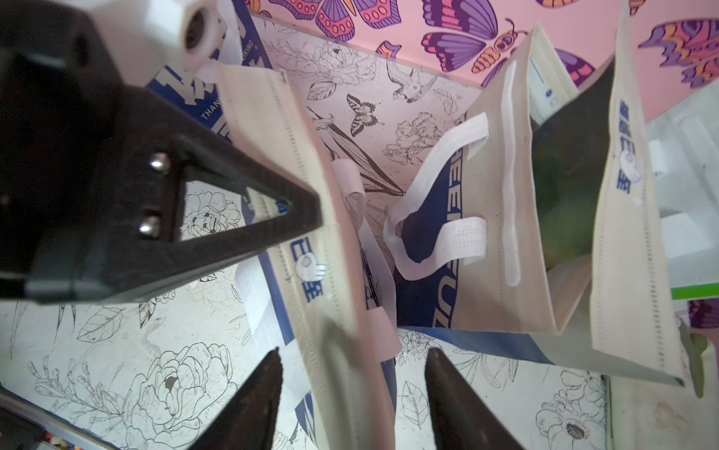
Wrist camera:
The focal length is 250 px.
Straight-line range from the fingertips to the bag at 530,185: 120 mm.
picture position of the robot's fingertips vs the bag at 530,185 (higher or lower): Lower.
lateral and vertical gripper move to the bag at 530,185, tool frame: Right by 91 mm / up by 45 mm.
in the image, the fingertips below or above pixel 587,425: Above.
